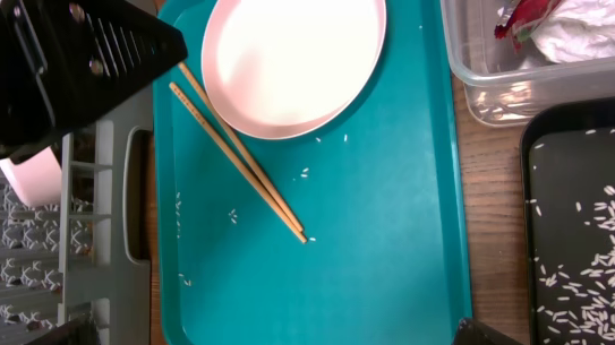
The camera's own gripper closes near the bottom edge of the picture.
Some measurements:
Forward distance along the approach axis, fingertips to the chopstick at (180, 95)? About 35.2 centimeters, forward only.
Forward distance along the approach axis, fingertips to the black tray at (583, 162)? About 16.8 centimeters, forward only.
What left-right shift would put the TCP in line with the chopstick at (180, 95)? Approximately 10.7 centimeters left.
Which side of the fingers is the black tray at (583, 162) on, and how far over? It's 21.1 centimeters right.
